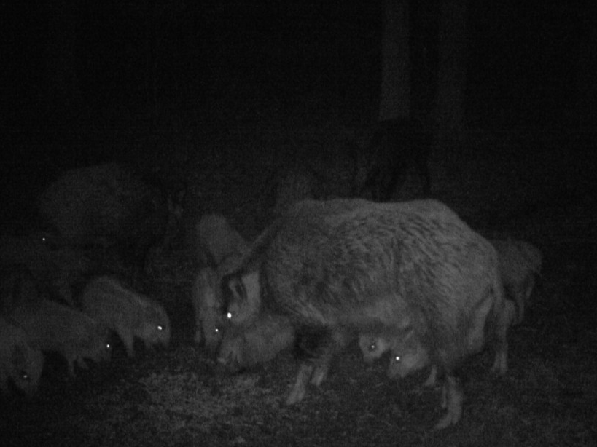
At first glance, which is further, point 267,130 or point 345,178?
point 267,130

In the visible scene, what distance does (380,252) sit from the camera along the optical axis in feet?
16.1

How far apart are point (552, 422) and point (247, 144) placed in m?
10.7

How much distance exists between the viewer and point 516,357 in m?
6.09

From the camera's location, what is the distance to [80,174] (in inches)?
364

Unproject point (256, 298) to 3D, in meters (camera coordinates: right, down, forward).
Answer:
(-0.30, 0.54, 5.77)

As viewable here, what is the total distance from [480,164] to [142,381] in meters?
8.37

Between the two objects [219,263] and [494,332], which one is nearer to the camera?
[494,332]

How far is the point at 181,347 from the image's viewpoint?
6446 millimetres

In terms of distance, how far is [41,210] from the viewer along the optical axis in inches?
356

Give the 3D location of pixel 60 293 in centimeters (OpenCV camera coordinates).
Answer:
(-215, 63, 721)

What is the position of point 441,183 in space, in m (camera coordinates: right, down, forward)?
(2.12, -0.59, 11.62)

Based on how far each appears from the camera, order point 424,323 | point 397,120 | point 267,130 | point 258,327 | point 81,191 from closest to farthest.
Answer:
point 424,323 < point 258,327 < point 81,191 < point 397,120 < point 267,130

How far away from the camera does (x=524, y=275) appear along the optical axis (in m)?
6.61

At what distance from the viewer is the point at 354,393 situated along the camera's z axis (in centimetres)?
559

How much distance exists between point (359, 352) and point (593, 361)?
181cm

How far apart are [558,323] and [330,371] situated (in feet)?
7.08

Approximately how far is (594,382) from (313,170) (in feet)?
19.0

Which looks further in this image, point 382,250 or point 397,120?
point 397,120

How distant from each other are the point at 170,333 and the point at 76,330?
1.03 meters

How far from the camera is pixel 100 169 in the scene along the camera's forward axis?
929 cm

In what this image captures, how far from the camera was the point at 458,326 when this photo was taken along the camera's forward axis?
15.6 feet

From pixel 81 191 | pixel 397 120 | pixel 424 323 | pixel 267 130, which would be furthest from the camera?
pixel 267 130
